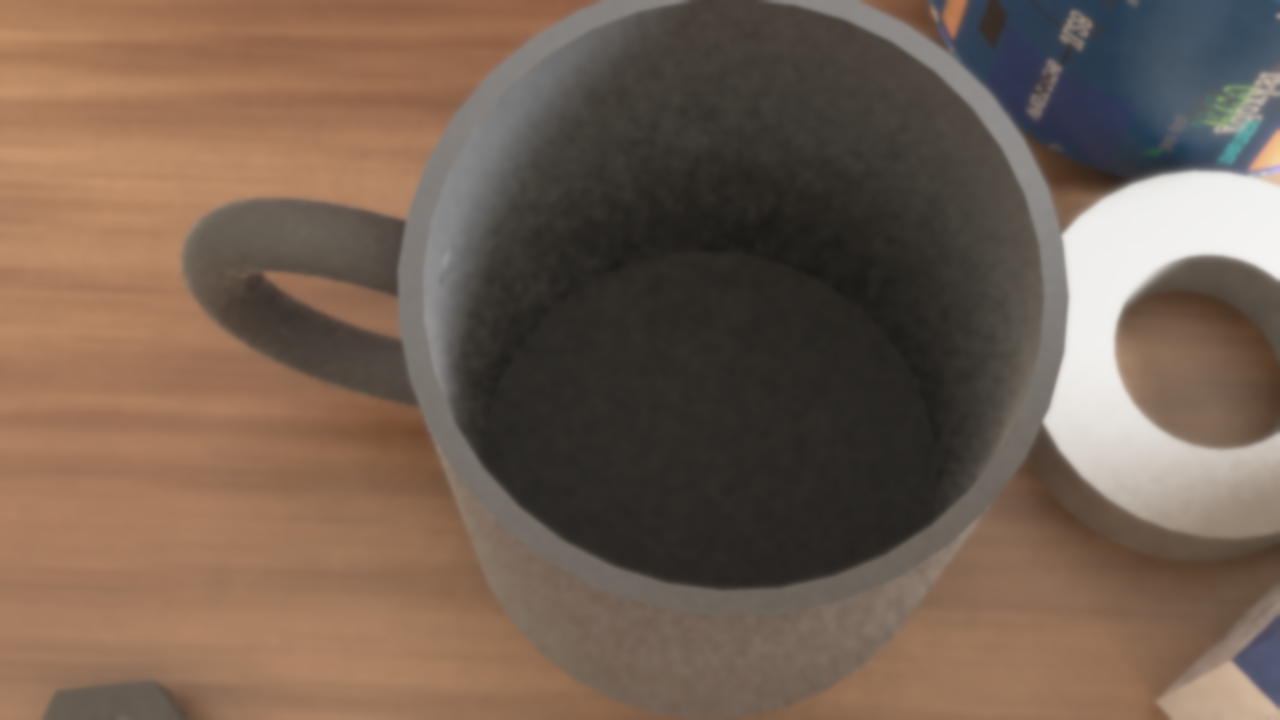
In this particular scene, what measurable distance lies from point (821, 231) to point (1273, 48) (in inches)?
2.86

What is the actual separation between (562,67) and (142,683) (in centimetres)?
12.4

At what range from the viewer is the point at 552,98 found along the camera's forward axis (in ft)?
0.916

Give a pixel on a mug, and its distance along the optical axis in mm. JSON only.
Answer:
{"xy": [696, 333], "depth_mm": 357}

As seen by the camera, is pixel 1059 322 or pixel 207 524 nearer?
pixel 1059 322

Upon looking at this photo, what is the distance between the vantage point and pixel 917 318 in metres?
0.335

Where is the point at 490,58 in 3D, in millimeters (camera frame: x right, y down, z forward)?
(-26, -52, 375)

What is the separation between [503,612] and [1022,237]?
0.395 feet

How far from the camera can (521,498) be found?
34.9 cm

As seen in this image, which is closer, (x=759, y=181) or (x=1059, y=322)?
(x=1059, y=322)

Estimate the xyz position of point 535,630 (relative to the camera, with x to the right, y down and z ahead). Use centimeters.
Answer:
(-1.5, 4.0, 32.2)

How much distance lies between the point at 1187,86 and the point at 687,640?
122mm

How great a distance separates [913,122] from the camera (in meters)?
0.282

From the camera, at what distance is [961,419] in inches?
12.72

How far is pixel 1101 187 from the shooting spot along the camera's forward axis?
0.368 meters

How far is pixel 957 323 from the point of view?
314mm

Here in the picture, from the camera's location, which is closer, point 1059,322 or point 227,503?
point 1059,322

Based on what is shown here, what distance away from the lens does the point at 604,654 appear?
299 mm
